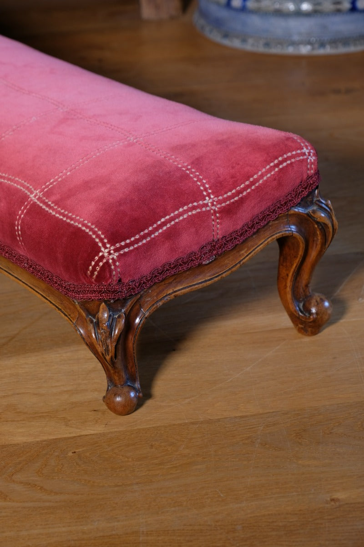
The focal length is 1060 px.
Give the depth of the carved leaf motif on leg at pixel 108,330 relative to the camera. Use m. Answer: about 0.923 m
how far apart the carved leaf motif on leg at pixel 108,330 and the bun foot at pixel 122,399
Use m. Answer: about 0.085 m
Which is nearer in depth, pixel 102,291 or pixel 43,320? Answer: pixel 102,291
